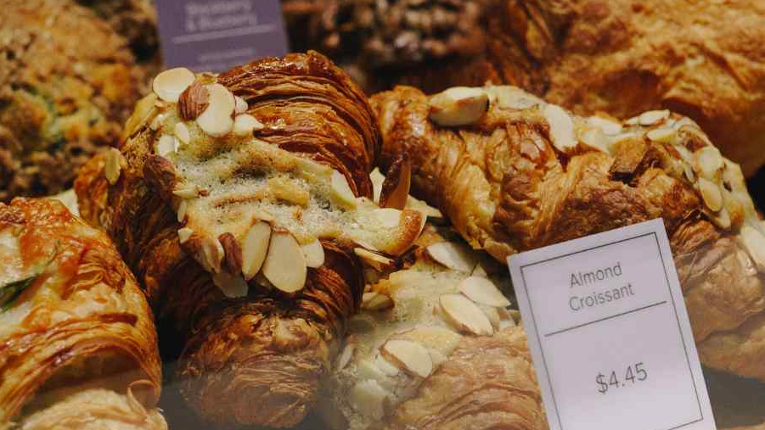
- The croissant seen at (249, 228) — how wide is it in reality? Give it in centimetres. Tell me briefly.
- 10.5 cm or so.
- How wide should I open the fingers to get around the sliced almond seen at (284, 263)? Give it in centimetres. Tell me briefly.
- Around 1.3 cm across.
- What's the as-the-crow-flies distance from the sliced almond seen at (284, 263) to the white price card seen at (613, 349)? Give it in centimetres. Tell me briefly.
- That's roughly 10.4 cm.
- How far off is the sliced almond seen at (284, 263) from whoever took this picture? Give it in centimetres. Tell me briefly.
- Close to 53.2 cm.
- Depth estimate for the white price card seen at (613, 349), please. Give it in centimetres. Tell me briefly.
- The camera is 52.4 cm from the white price card seen at (613, 349).
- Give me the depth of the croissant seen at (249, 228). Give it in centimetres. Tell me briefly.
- 53.2 cm, roughly.
